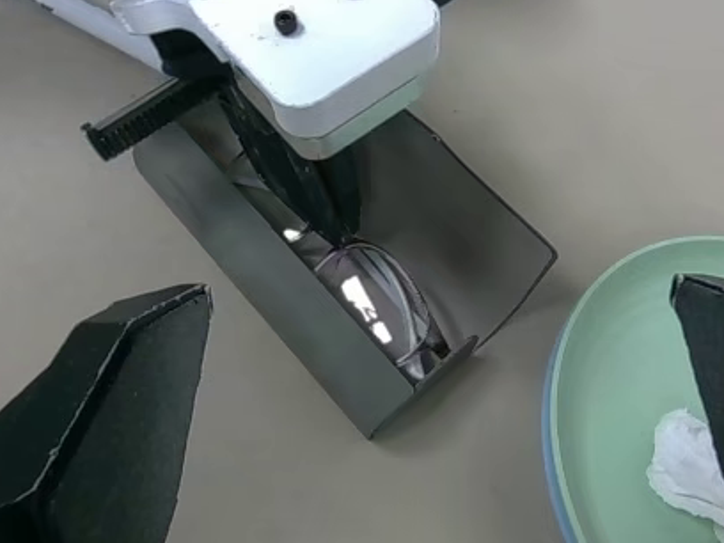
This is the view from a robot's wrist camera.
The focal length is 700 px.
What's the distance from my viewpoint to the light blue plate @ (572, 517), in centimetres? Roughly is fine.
23 centimetres.

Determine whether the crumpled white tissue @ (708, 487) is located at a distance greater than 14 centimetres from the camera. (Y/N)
Y.

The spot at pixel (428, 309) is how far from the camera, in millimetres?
282 millimetres.

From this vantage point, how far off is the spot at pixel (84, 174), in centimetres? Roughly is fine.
30 centimetres.

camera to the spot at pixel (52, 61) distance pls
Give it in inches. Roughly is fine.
13 inches.

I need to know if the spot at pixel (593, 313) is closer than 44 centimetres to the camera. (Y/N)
Y.

